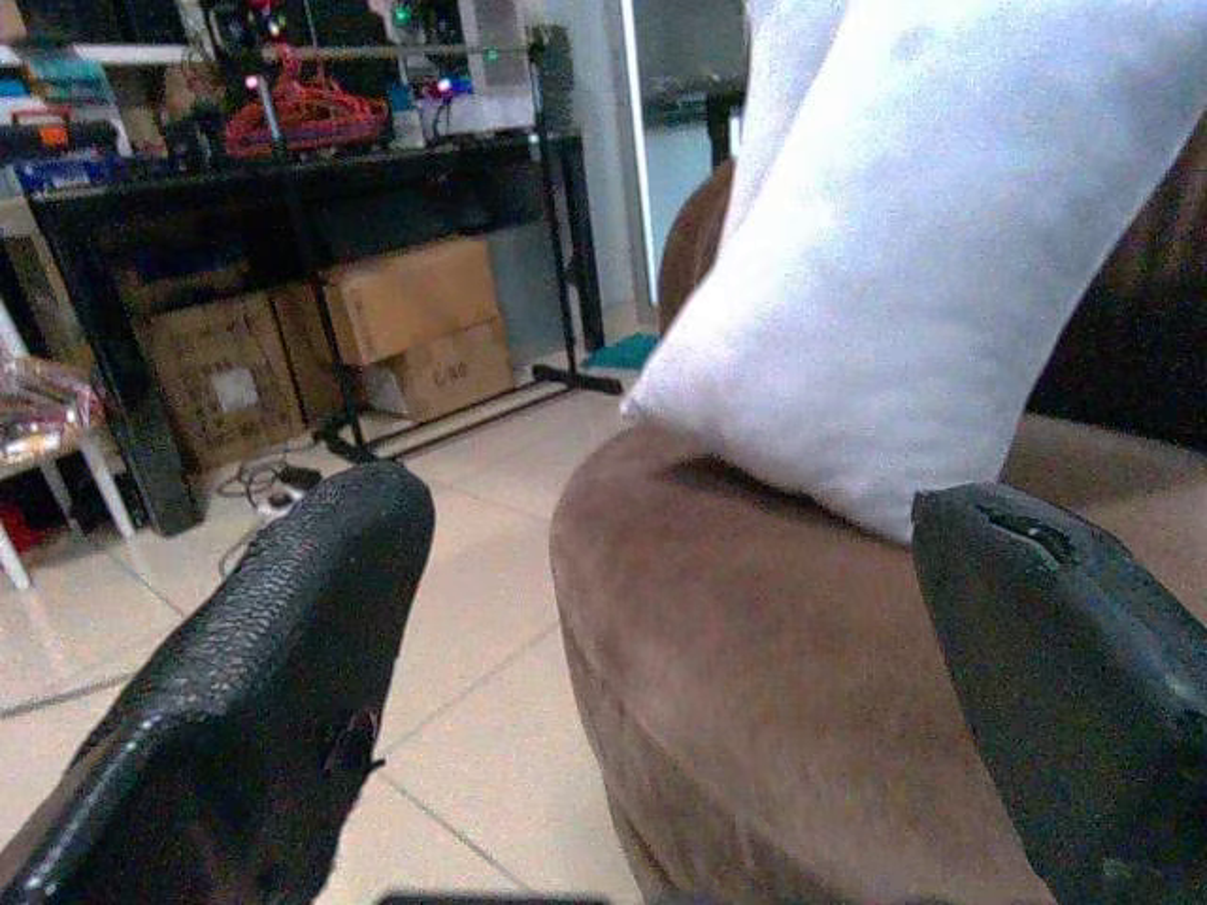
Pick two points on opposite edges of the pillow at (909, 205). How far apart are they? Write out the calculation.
Actual span: about 22.6 cm
Opposite edges: (785, 136), (1077, 299)
Span in pixels = sqrt((1077 - 785)^2 + (299 - 136)^2) = 334 px
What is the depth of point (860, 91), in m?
0.519
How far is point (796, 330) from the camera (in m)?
0.499
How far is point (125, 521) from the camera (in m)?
1.634
